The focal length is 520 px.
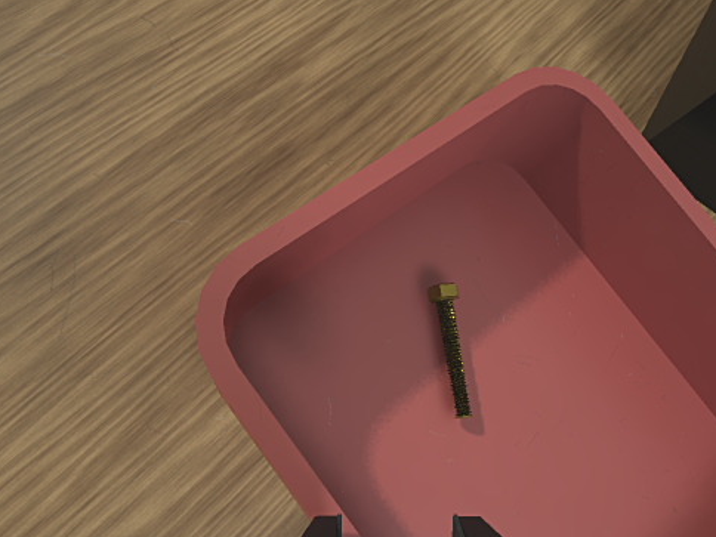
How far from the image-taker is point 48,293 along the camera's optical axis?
15.4 centimetres

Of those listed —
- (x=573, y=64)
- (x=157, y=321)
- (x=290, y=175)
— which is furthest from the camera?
(x=573, y=64)

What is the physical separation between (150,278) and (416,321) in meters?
0.086

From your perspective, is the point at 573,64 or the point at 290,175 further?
the point at 573,64

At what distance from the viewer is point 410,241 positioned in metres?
0.182

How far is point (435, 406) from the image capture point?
166mm

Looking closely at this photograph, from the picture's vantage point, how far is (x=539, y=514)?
16.2 centimetres

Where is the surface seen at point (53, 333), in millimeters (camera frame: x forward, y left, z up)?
(151, 90, -19)

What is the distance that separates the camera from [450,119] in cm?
14.7

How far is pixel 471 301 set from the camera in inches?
7.08

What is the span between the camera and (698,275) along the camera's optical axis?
0.532 feet

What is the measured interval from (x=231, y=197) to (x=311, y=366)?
0.205 ft

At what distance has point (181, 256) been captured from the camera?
0.166 metres

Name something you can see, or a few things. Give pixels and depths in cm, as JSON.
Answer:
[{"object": "tray", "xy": [570, 379], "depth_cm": 17.9}, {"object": "bolt", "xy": [451, 343], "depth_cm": 16.6}]

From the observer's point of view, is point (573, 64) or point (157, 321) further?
point (573, 64)

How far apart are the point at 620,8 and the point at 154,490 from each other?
0.268m

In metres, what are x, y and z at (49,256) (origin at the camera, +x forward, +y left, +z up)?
(0.157, 0.094, 0.003)

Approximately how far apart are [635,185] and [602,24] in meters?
0.111
